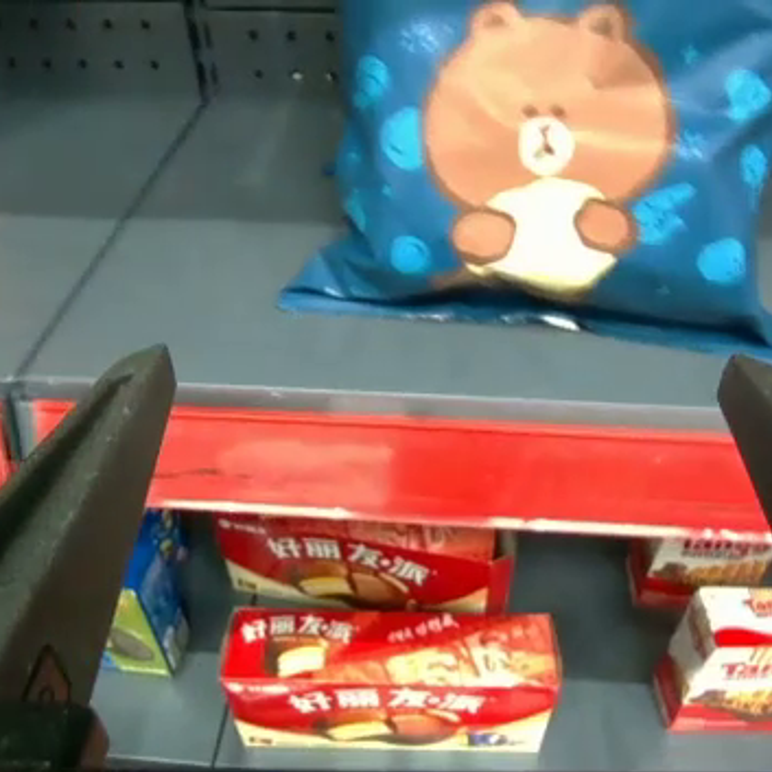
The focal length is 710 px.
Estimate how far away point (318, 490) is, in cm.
27.1
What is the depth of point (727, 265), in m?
0.276
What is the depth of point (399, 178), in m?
0.284
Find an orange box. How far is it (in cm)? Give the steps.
Location: (340, 679)
Endpoints: (221, 676), (558, 684)
Apparent span = √((558 − 221)² + (684 − 676)²) = 337 px
Physical span ≈ 23.9 cm
Distance = focal length × physical span ÷ apparent span = 710 × 23.9 ÷ 337 = 50.4 cm
